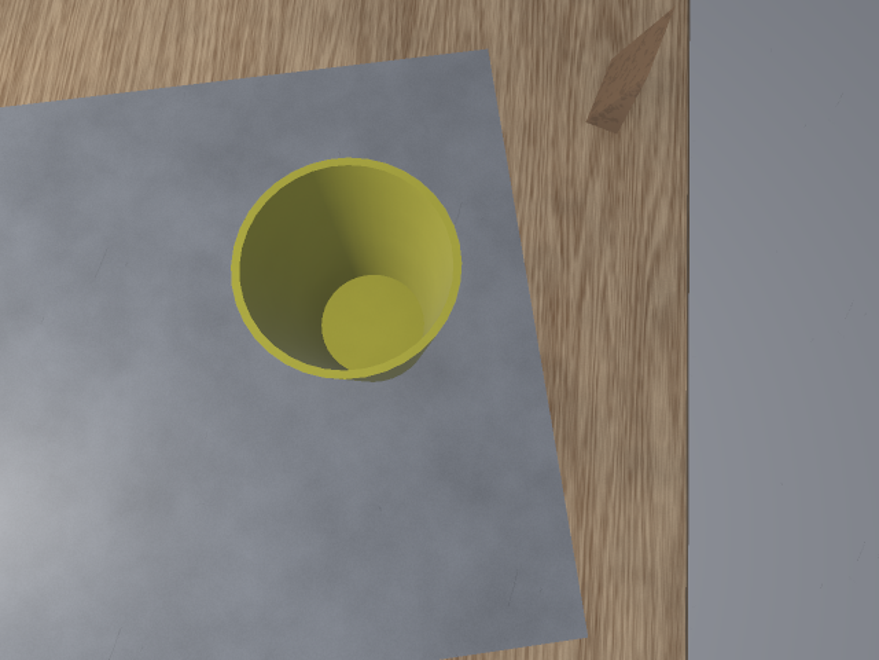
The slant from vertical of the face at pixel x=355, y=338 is 90°.
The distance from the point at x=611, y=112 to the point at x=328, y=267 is 6.6 inches.
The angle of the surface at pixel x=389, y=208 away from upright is 7°.
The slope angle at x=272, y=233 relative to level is 83°.
